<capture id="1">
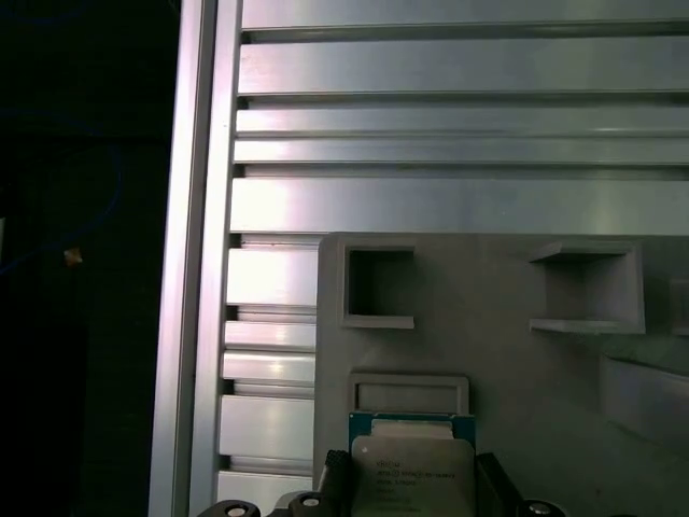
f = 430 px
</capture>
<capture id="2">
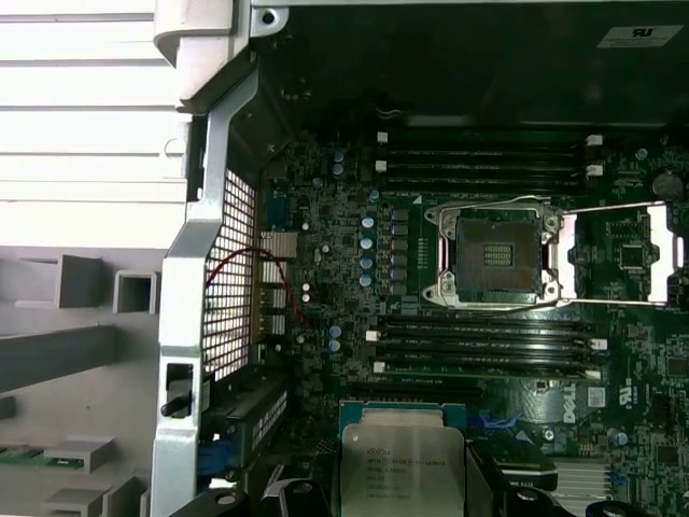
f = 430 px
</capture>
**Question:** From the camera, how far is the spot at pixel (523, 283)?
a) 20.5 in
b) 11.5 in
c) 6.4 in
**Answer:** b) 11.5 in

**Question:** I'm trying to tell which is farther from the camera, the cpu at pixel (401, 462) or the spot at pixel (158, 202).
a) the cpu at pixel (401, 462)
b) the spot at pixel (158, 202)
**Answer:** b) the spot at pixel (158, 202)

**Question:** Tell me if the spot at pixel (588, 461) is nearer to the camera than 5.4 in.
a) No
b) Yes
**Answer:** a) No

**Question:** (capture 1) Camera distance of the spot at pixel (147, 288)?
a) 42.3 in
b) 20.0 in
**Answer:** a) 42.3 in

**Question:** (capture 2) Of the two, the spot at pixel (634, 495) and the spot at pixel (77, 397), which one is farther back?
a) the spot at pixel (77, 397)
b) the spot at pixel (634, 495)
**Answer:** a) the spot at pixel (77, 397)

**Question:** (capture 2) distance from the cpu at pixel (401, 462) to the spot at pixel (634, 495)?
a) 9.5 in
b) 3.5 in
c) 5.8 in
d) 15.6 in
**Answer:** a) 9.5 in

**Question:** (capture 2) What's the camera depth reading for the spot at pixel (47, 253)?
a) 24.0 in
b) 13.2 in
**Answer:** b) 13.2 in

